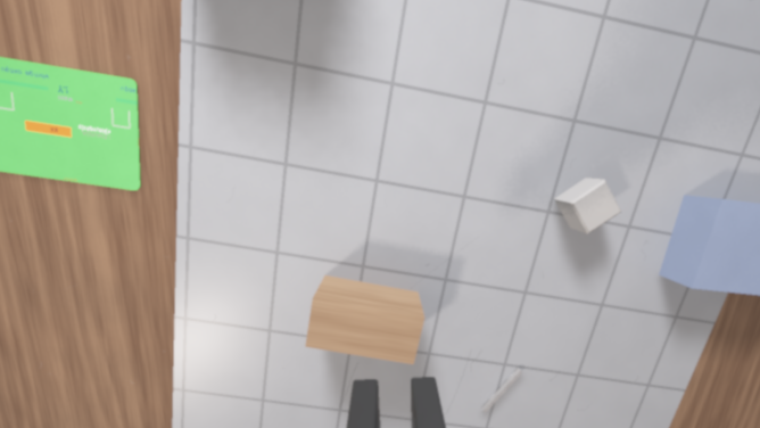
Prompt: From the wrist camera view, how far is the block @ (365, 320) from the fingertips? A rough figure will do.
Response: 7cm from the fingertips.

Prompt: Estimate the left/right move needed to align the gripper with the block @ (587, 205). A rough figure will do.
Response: About 10cm right.

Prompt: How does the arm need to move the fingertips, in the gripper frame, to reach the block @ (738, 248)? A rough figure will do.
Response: Move 18cm right, 3cm up and 8cm forward.

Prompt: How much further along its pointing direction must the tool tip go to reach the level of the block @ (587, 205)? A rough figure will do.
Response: I'd say 8cm.

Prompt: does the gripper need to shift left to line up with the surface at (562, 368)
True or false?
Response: false

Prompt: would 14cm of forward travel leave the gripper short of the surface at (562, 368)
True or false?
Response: false

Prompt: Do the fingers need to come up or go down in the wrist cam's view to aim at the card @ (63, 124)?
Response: Up from the camera's view.

